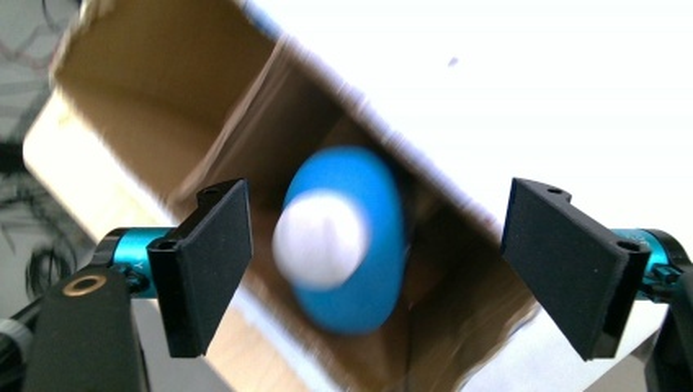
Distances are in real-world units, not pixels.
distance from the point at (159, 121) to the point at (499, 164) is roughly 260mm
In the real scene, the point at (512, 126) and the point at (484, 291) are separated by 152mm, point to point.
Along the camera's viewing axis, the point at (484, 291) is 200mm out.
